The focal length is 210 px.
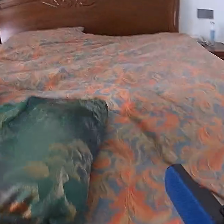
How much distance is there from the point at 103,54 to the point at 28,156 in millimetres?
1075

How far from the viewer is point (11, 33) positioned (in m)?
1.830

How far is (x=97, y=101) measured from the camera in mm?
460

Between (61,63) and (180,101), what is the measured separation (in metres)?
0.752

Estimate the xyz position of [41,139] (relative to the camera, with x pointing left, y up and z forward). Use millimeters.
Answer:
(98, -39, 287)

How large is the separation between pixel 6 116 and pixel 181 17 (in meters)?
2.094

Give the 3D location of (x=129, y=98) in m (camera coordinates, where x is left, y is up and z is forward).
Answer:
(-0.049, 0.038, 0.609)

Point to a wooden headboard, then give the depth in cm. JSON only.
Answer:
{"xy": [85, 10], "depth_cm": 178.1}

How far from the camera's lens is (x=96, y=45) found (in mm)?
1460

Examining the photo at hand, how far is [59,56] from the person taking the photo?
4.229ft

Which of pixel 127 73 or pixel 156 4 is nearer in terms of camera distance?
pixel 127 73

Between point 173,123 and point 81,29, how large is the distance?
4.941ft

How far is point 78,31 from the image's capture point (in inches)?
65.77

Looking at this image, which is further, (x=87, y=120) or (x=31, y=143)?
(x=87, y=120)

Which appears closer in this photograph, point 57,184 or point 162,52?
point 57,184

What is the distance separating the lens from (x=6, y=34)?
1.833 m

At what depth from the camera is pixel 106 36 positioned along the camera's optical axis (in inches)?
66.27

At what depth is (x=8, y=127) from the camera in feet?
0.969
